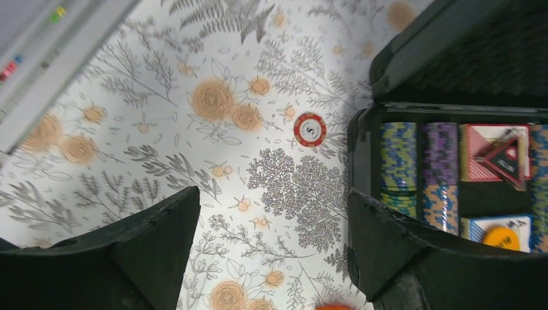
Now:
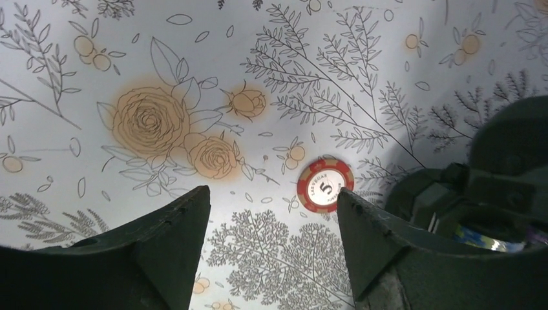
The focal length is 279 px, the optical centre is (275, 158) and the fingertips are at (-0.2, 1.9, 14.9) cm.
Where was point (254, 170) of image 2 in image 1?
[268, 123]
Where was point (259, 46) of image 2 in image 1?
[262, 58]
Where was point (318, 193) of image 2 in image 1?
[306, 134]
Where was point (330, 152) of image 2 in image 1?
[308, 110]
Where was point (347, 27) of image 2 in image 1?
[303, 46]
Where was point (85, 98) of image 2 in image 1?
[180, 90]
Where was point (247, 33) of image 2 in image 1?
[256, 53]
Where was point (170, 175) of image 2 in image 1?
[223, 129]
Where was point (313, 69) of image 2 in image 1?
[290, 67]
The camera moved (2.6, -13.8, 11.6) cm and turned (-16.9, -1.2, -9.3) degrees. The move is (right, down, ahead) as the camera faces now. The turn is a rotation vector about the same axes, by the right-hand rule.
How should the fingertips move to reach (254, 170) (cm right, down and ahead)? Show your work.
In image 1: (268, 123)
Lens distortion: small
With the camera's turn undone = (268, 123) rotated by (16.9, 1.2, 9.3) degrees = (287, 34)
Shift in y = 34 - 170 = -136 px
Pixels from centre = 34 - 158 = -124 px
Depth = (focal length * move down - pixels from centre * move ahead) / shift = (279 * (-13.8) - (-124) * 11.6) / (-136) = (-3850.2 - (-1438.4)) / (-136) = -2411.8 / (-136) = 17.7 cm
Right of the camera = (x - centre x) * depth / focal length = (254 - 275) * 17.7 / 279 = -1.3 cm
Down from the camera = (y - centre y) * depth / focal length = (170 - 158) * 17.7 / 279 = 0.8 cm
Offset = (right, down, depth) - fingertips = (-1.3, 0.8, 17.7) - (-0.2, 1.9, 14.9) = (-1.1, -1.1, 2.8) cm
If I closed now, would that point be between the fingertips? no
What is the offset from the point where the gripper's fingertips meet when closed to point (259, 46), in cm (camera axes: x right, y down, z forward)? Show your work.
In image 1: (262, 58)
Lens distortion: small
With the camera's turn undone = (262, 58) rotated by (16.9, 1.2, 9.3) degrees = (293, -49)
Shift in y = -49 - 46 = -95 px
Pixels from centre = -49 - 158 = -207 px
Depth = (focal length * move down - pixels from centre * move ahead) / shift = (279 * (-13.8) - (-207) * 11.6) / (-95) = (-3850.2 - (-2401.2)) / (-95) = -1449 / (-95) = 15.3 cm
Right of the camera = (x - centre x) * depth / focal length = (259 - 275) * 15.3 / 279 = -0.9 cm
Down from the camera = (y - centre y) * depth / focal length = (46 - 158) * 15.3 / 279 = -6.1 cm
Offset = (right, down, depth) - fingertips = (-0.9, -6.1, 15.3) - (-0.2, 1.9, 14.9) = (-0.7, -8.0, 0.4) cm
If I closed now, would that point be between the fingertips? no
